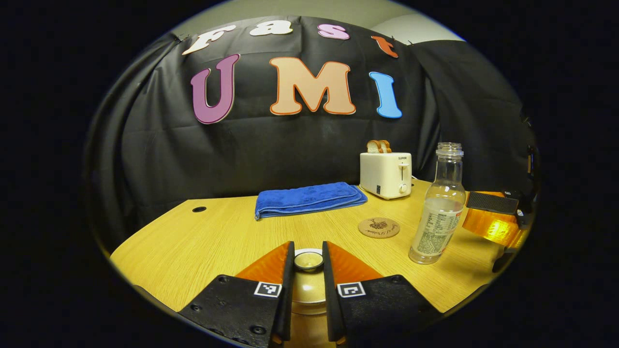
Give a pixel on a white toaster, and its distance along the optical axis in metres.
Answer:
(385,174), 0.450 metres

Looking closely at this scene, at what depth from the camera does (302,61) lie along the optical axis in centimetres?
49.9

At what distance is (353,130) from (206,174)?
66.3cm

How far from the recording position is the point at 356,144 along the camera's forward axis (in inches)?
25.17

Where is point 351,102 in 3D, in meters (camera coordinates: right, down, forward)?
(0.190, -0.371, 0.590)

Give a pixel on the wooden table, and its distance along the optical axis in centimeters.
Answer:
(217, 241), 26.0 centimeters

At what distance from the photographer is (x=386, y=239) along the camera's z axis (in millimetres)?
242

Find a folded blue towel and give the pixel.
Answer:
(309, 198)

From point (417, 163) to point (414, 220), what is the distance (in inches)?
22.26

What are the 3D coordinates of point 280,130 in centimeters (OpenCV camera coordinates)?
(-10.6, -20.4, 56.7)

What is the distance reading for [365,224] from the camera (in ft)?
1.04

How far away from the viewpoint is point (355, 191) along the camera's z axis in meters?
0.52

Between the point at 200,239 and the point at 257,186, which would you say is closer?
the point at 200,239

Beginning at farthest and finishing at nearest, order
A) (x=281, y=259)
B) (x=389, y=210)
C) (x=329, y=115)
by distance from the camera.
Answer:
1. (x=329, y=115)
2. (x=389, y=210)
3. (x=281, y=259)

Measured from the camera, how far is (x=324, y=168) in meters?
0.64

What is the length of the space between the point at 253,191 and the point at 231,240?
35.5 centimetres

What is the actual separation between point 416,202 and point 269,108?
645 millimetres

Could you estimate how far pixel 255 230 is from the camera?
325mm

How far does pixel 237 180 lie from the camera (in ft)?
1.92

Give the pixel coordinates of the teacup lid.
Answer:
(308,261)

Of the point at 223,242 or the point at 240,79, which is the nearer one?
the point at 223,242

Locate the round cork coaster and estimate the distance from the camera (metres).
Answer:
(379, 227), 0.288 metres

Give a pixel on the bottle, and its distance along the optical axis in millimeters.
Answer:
(437, 217), 130 millimeters
